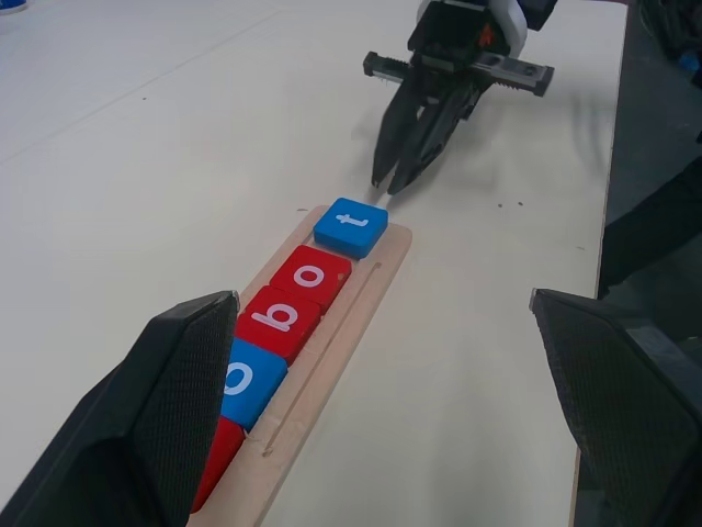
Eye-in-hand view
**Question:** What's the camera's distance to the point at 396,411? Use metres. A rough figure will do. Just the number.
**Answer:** 0.17

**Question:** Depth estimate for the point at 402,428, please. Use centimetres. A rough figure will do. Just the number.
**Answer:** 17

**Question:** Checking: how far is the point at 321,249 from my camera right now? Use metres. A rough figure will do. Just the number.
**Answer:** 0.23

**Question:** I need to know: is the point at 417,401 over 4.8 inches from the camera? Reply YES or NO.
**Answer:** YES.

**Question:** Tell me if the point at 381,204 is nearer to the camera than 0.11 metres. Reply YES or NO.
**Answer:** NO.

